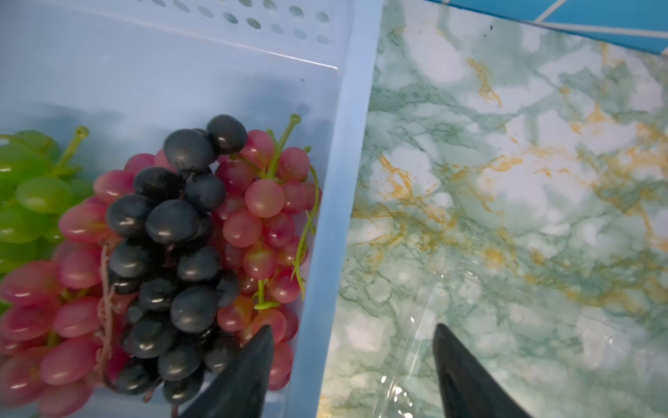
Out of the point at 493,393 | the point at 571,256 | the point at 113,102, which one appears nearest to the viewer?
the point at 493,393

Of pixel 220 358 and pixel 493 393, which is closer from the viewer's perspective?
pixel 493 393

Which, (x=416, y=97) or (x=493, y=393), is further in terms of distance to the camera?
(x=416, y=97)

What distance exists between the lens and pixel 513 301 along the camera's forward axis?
17.2 centimetres

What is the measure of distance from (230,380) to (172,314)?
0.06 meters

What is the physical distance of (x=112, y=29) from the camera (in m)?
0.16

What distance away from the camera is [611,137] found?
0.618 feet

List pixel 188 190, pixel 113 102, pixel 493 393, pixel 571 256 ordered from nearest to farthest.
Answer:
pixel 493 393
pixel 188 190
pixel 113 102
pixel 571 256

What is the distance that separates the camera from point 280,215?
0.416 ft

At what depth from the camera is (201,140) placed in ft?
0.36

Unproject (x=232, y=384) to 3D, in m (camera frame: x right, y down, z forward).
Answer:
(-0.032, 0.047, 0.066)

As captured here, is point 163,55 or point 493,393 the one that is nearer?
point 493,393

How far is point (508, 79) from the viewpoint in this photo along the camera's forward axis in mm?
178

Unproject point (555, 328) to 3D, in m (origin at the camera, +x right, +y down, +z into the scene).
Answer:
(0.155, 0.087, 0.174)

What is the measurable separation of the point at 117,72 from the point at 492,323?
0.31m

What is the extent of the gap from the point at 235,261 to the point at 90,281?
0.07 metres

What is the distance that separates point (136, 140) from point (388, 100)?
0.17 m

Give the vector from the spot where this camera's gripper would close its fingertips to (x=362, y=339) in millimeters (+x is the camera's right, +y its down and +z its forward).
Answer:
(10, 36, 66)

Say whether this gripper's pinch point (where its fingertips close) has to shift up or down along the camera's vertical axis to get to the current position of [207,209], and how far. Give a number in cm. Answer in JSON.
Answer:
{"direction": "up", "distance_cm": 4.9}

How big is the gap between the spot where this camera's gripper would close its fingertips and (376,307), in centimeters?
7.2

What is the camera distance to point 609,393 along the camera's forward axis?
17.5 cm

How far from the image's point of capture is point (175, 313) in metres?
0.10

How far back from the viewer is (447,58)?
0.17 metres

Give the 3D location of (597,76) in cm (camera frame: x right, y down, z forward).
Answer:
(20.6, -9.8, 19.1)

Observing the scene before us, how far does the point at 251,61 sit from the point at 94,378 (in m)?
0.19

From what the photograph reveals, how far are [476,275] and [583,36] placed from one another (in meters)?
0.21

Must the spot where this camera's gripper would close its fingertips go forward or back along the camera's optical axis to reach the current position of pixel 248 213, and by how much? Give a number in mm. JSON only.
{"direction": "forward", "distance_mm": 25}
